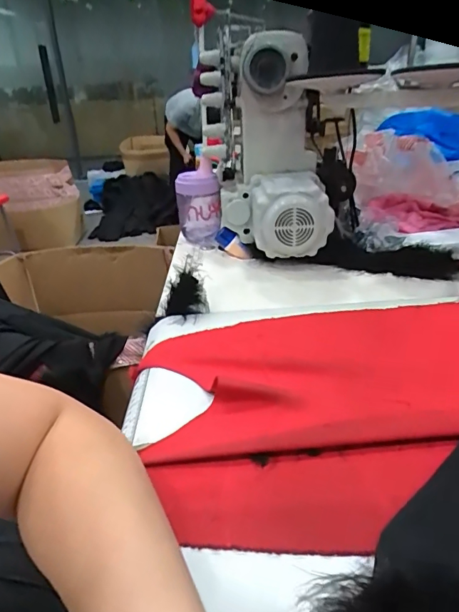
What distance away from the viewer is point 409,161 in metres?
0.84

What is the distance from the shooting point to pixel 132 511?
24.4 cm

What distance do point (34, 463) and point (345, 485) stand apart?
20.5 centimetres

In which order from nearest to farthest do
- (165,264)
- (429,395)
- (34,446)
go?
(34,446)
(429,395)
(165,264)

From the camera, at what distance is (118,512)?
0.24 metres

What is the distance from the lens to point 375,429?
362 mm

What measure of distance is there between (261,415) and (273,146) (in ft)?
1.65

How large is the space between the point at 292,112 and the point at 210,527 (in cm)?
64.1

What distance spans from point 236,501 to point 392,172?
2.489 ft

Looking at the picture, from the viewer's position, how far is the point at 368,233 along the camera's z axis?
76.9cm

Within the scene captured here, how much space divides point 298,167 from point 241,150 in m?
0.11

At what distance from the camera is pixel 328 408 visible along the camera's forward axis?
0.40m

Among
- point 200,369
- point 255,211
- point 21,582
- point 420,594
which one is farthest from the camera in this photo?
point 255,211

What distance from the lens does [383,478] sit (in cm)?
32.8

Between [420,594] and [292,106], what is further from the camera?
[292,106]

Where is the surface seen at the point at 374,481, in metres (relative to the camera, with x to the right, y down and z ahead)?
(0.102, 0.124, 0.326)

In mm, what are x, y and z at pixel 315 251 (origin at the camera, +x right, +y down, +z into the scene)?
(134, -85, 722)

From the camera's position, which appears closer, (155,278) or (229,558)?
(229,558)

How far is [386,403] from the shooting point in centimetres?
39.8

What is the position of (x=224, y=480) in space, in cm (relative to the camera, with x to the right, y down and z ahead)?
(-0.4, 12.7, 33.6)

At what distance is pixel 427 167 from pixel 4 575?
0.90m

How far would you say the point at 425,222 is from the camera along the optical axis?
2.629 feet

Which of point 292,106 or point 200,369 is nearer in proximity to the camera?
point 200,369
